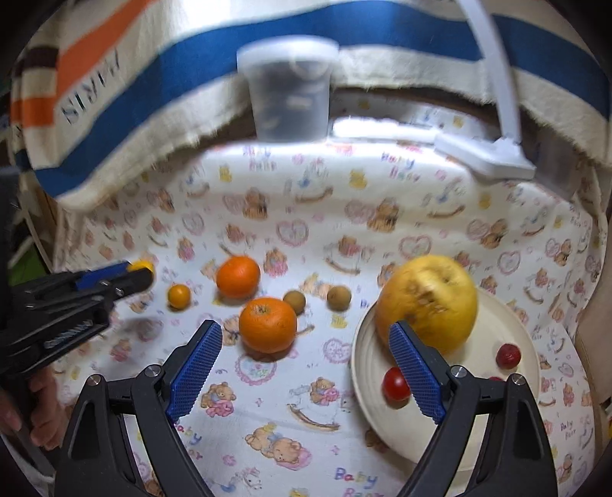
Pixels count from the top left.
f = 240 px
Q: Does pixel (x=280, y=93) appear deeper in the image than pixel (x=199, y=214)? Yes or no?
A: no
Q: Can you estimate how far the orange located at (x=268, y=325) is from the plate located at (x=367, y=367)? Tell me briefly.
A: Just about 8.7 centimetres.
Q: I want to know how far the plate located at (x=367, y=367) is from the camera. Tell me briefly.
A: 17.0 centimetres.
